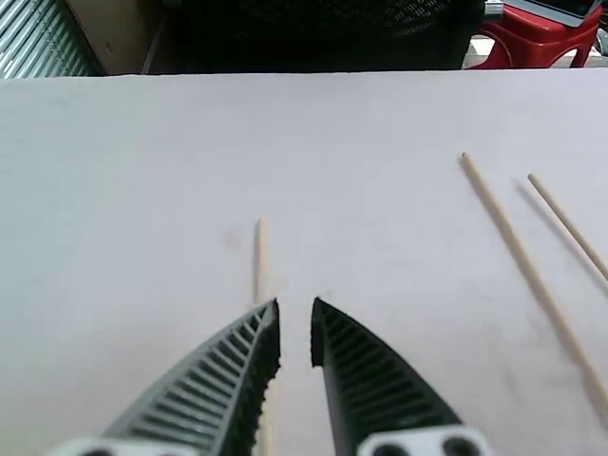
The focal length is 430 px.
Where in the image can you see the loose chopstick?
(258, 252)

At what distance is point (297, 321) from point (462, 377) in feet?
0.301

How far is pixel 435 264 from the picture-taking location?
0.861 feet

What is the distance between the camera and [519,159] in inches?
12.04

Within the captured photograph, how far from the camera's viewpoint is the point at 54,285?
0.257m

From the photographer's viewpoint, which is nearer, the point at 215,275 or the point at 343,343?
the point at 343,343

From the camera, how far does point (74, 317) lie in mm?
246

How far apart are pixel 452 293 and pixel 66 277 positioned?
22.9 centimetres

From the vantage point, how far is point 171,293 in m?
0.255

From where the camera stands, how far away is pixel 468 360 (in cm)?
23.1

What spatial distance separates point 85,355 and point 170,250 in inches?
2.91

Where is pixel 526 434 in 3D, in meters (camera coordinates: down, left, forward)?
(0.104, -0.114, 0.214)

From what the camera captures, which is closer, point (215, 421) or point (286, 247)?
point (215, 421)

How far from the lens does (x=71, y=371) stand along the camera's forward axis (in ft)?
0.757

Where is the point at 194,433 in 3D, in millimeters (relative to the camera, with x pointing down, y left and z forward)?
(41, 20, 85)

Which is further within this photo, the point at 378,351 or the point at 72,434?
the point at 72,434

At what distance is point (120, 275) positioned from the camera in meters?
0.260

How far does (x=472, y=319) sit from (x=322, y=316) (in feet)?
0.496
